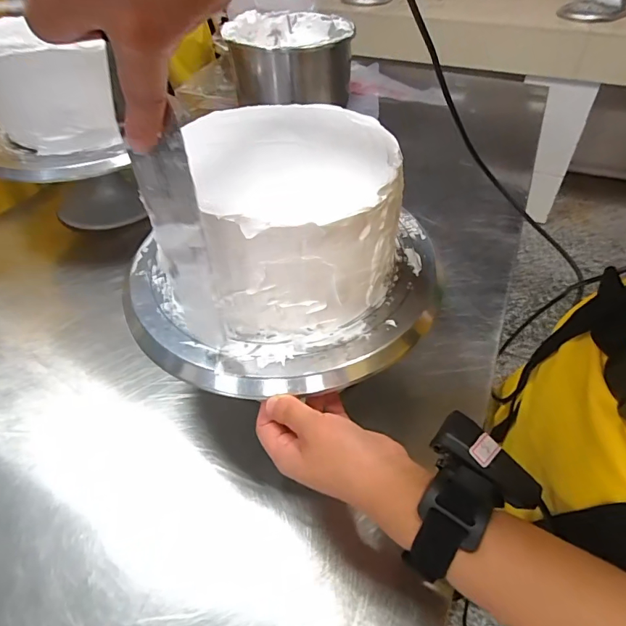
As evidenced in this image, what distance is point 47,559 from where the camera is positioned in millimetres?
376

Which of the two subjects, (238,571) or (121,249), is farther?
(121,249)

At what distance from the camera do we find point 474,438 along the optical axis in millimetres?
286

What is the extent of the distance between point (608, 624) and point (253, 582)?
0.252 metres

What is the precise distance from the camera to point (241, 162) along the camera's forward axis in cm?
30.8

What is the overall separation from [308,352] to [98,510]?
0.243 m

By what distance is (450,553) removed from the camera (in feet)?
0.777

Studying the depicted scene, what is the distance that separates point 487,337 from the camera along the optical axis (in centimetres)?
50.3

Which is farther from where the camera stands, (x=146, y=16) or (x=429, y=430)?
(x=429, y=430)

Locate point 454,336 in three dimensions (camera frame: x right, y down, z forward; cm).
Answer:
(17.5, 2.6, 51.3)

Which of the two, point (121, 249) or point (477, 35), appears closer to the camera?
point (121, 249)

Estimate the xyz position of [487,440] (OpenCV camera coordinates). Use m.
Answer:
(0.118, 0.085, 0.285)

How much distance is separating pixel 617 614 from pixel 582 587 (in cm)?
1.5

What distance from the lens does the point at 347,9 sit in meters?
1.597

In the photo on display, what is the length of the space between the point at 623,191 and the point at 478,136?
910 mm

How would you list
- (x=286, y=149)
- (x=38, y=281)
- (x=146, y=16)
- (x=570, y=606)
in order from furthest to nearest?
(x=38, y=281) > (x=286, y=149) > (x=570, y=606) > (x=146, y=16)

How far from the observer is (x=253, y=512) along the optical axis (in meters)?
0.387

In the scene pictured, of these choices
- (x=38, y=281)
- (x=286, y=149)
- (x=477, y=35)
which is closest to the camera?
(x=286, y=149)

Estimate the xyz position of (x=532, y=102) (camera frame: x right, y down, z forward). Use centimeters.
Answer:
(87.5, -83.8, 158.1)

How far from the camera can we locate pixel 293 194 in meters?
0.283

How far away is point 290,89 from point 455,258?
415 mm

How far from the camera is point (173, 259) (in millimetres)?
267

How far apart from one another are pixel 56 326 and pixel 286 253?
39.5 cm
